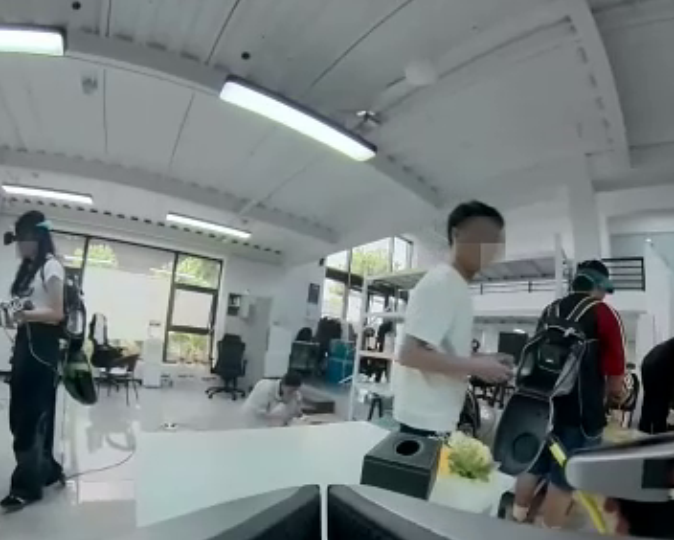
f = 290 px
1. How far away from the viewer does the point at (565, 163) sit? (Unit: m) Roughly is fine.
~2.3 metres
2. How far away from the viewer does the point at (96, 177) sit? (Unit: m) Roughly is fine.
~2.9 metres
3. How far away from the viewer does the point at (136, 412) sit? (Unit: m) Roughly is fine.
~2.7 metres
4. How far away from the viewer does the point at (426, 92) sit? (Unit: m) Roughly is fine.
~2.0 metres
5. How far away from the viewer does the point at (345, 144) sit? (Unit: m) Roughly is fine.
~2.2 metres
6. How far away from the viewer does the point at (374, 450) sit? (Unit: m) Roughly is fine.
~0.5 metres
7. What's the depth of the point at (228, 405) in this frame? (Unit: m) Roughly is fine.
~3.7 metres
